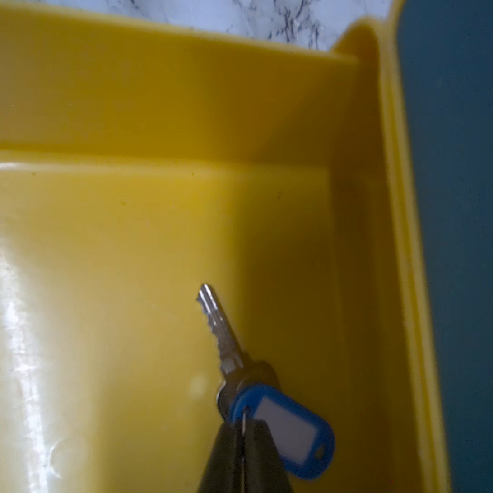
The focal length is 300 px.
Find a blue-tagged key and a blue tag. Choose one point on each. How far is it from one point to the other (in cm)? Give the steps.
Blue-tagged key: pixel (249, 393), depth: about 10.9 cm
Blue tag: pixel (303, 435), depth: about 11.6 cm
Offset in the image plane: about 2.7 cm
Depth offset = 11.6 - 10.9 = 0.7 cm
Distance = sqrt(offset in the image plane^2 + depth offset^2) = sqrt(2.7^2 + 0.7^2) = 2.8 cm
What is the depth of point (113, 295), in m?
0.105
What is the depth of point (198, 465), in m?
0.108
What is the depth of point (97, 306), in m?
0.103
